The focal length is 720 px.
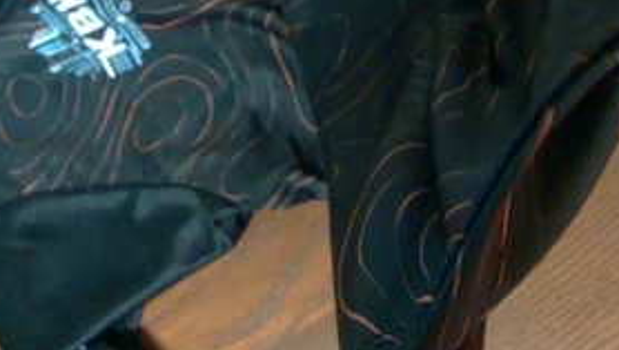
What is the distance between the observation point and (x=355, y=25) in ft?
1.281

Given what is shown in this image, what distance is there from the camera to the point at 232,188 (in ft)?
1.327

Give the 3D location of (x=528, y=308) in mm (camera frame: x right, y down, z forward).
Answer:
(114, 69, 367)

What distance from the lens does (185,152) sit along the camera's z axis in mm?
418

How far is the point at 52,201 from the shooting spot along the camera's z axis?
44.0cm

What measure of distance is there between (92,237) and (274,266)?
10.8 cm

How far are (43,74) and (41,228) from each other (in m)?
0.091

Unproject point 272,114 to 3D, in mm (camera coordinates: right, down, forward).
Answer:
(-19, -34, 408)

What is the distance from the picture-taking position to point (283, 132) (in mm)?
405

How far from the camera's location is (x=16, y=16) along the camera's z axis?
1.469 feet

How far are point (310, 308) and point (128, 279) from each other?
0.103m

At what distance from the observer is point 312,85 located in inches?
15.61

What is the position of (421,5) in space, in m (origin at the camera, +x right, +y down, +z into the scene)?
(0.061, -0.090, 0.381)

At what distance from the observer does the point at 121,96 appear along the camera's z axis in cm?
43.5

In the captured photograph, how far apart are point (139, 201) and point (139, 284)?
46 mm

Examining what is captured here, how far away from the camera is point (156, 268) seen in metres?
0.410
